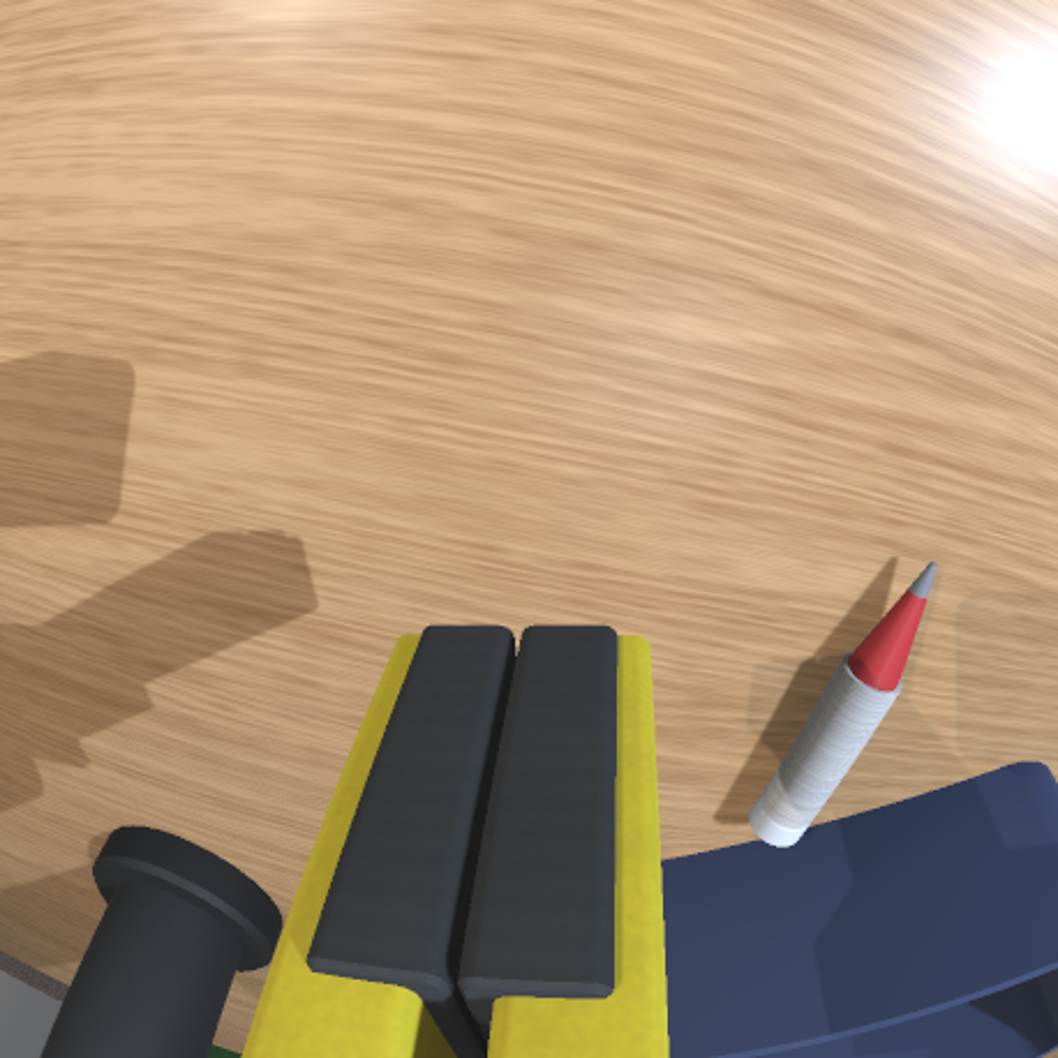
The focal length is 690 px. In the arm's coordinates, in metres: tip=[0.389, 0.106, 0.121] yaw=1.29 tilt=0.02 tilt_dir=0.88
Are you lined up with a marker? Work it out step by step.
Marker: at (842, 721)
Spot straight below the gripper: (567, 440)
Error right in the picture ≈ 0.067 m
Error up in the picture ≈ -0.069 m
Picture right, in the arm's axes = (cos(yaw), sin(yaw)) = (cos(1.29), sin(1.29)) = (0.277, 0.961)
Picture up, in the arm's axes = (-sin(yaw), cos(yaw)) = (-0.961, 0.277)
Move = error right × picture right + error up × picture up = 0.067 × (0.277, 0.961) + (-0.069) × (-0.961, 0.277) = (0.085, 0.045) m
Target = tip + move = (0.389, 0.106) + (0.085, 0.045) = (0.474, 0.151) m
Length of the move = √(0.085² + 0.045²) = 0.096 m
Lined up (within 0.02 m)? 0.096 ≥ 0.02, so no
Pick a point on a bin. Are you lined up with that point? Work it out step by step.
Bin: at (888, 950)
Spot straight below the gripper: (567, 440)
Error right in the picture ≈ 0.085 m
Error up in the picture ≈ -0.130 m
Picture right, in the arm's axes = (cos(yaw), sin(yaw)) = (cos(1.29), sin(1.29)) = (0.277, 0.961)
Picture up, in the arm's axes = (-sin(yaw), cos(yaw)) = (-0.961, 0.277)
Move = error right × picture right + error up × picture up = 0.085 × (0.277, 0.961) + (-0.130) × (-0.961, 0.277) = (0.148, 0.046) m
Target = tip + move = (0.389, 0.106) + (0.148, 0.046) = (0.537, 0.152) m
Length of the move = √(0.148² + 0.046²) = 0.155 m
Lined up (within 0.02 m)? 0.155 ≥ 0.02, so no
